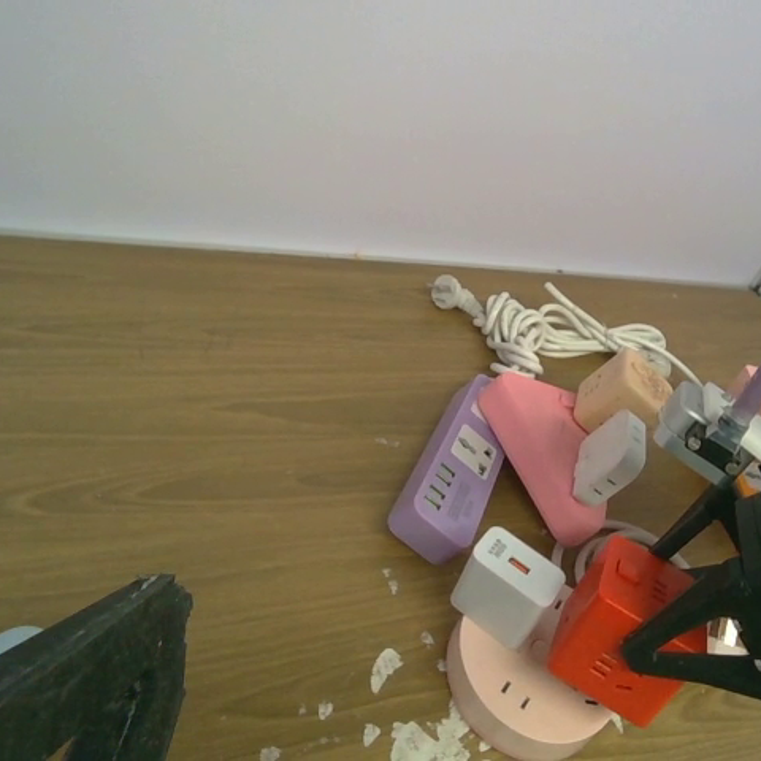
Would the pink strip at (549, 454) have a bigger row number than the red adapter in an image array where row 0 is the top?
no
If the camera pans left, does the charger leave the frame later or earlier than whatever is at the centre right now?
earlier
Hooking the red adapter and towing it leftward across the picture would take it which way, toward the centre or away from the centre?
toward the centre
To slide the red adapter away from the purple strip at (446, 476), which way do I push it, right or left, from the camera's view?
right
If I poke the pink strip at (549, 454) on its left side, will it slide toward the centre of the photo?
no
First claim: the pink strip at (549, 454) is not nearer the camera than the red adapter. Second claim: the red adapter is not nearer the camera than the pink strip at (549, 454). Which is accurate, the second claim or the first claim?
the first claim
